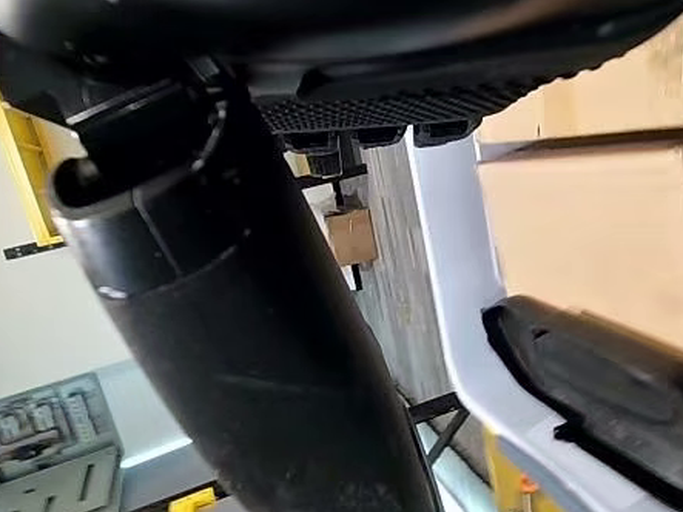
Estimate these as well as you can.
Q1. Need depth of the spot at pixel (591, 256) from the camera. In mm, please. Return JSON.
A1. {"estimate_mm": 432}

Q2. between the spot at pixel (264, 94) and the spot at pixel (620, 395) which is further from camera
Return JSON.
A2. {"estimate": "spot at pixel (620, 395)"}

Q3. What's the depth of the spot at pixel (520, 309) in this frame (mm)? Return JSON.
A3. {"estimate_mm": 536}

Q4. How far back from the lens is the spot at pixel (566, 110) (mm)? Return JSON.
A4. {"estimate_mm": 434}

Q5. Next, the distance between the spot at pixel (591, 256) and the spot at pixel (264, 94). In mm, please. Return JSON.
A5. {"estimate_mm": 437}

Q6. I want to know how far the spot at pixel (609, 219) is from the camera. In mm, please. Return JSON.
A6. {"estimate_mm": 400}

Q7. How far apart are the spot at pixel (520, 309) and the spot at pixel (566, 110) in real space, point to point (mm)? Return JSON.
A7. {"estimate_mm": 219}

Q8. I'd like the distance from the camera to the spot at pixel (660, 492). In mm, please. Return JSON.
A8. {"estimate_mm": 409}

